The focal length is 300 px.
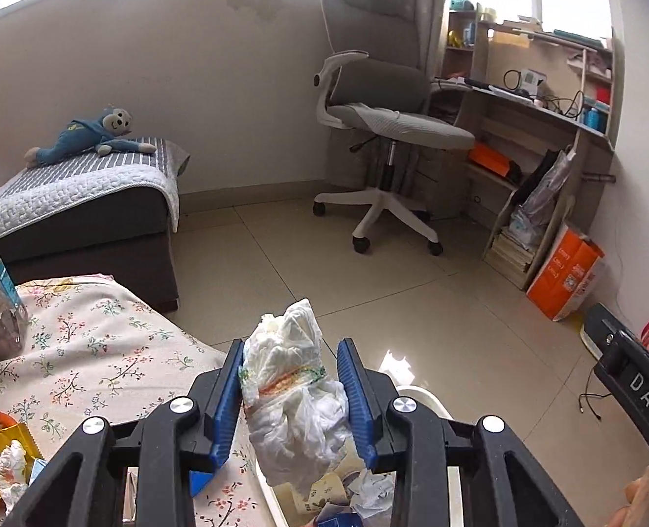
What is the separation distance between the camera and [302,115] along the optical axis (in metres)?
1.22

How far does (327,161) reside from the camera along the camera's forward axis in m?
1.39

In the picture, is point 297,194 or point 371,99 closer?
point 371,99

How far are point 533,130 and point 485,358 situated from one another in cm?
109.8

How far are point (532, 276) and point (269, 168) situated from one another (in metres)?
1.21

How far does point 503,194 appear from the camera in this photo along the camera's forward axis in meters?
1.35

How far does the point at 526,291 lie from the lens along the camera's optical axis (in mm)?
1038

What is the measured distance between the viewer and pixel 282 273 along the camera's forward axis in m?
0.93

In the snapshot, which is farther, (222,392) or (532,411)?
(532,411)

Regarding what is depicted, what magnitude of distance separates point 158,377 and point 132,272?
405mm

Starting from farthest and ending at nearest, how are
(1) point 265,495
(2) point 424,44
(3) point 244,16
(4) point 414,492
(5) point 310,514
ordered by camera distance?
1. (2) point 424,44
2. (3) point 244,16
3. (5) point 310,514
4. (1) point 265,495
5. (4) point 414,492

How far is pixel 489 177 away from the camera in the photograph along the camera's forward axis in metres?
1.24

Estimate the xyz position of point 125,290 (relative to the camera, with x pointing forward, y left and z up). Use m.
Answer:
(0.418, 0.325, -0.042)

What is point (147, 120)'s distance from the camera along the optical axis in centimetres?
90.3

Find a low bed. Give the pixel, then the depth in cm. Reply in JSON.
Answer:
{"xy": [72, 205], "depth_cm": 42.6}

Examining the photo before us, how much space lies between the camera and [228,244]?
1023 millimetres

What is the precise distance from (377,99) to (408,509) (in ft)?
4.21

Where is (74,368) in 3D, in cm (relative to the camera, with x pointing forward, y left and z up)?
(26.3, 30.8, -13.0)
